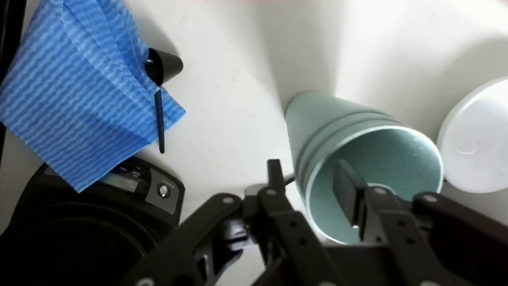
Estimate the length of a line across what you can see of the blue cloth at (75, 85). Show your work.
Physical span ≈ 16.2 cm
Edge pixels: (10, 130), (141, 40)
Span in the image = sqrt((141 - 10)^2 + (130 - 40)^2) = 159 px
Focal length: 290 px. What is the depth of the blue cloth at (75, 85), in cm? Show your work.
Depth = focal length * physical span / span in the image = 290 * 16.2 / 159 = 29.5 cm
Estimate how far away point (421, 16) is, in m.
0.297
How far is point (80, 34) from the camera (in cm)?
25.8
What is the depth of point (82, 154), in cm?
29.7
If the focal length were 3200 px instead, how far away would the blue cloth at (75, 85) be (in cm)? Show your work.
Depth = focal length * physical span / span in the image = 3200 * 16.2 / 159 = 326.0 cm
